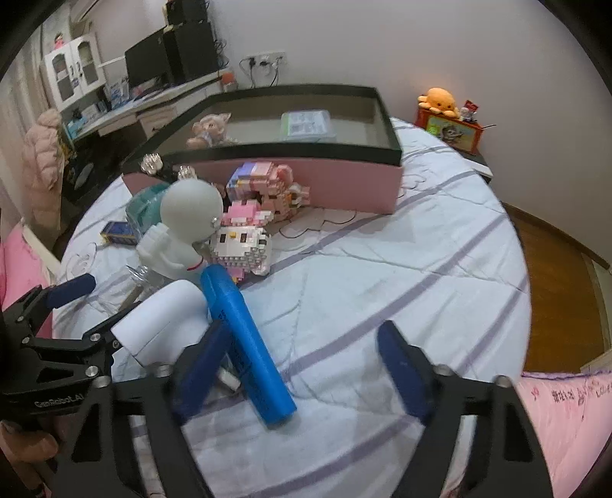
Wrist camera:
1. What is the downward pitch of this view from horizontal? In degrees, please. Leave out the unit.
50
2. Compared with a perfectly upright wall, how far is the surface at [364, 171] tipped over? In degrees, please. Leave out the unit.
1
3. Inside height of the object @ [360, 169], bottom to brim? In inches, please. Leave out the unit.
2.0
